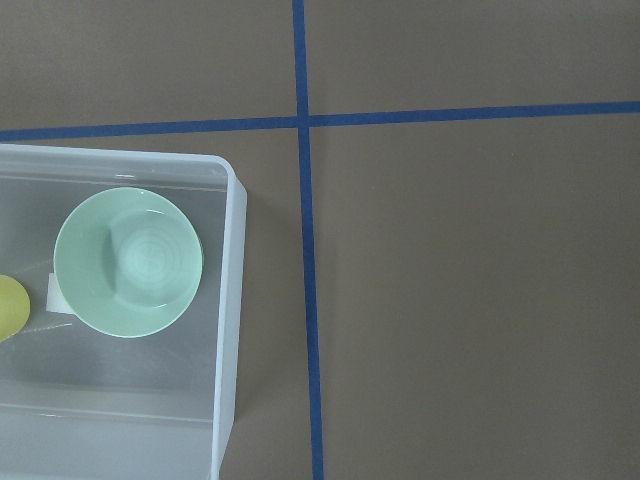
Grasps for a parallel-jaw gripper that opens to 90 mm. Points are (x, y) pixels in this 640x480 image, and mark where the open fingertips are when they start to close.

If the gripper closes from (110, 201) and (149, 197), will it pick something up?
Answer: No

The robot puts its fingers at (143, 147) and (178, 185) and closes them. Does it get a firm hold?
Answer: No

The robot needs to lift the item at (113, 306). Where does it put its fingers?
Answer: [[126, 179], [133, 218]]

